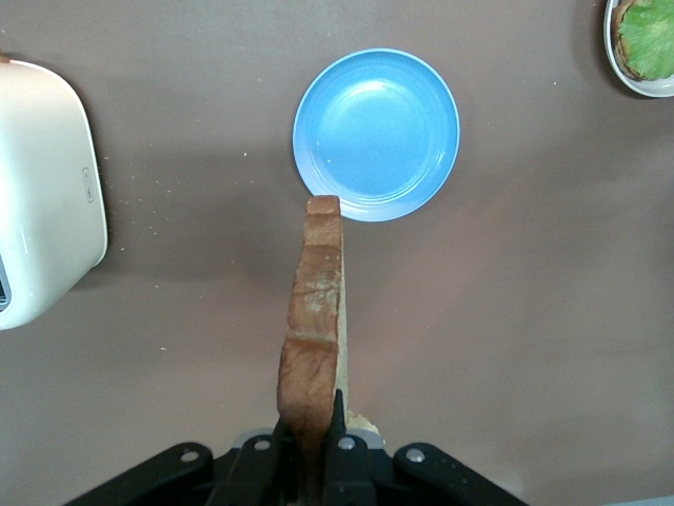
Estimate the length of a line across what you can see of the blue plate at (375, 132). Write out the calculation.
Real size ≈ 19.7 cm
Edges: (309, 86), (444, 181)
Size in the image = √((444 - 309)² + (181 - 86)²) = 165 px
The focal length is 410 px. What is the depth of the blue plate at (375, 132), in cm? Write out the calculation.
Distance from the camera = focal length × real size / size in the image = 410 × 19.7 / 165 = 49.0 cm
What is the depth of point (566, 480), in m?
0.837
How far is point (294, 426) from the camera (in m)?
0.122
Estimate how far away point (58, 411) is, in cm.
59.9
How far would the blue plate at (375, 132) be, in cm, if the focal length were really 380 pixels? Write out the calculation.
Distance from the camera = focal length × real size / size in the image = 380 × 19.7 / 165 = 45.4 cm
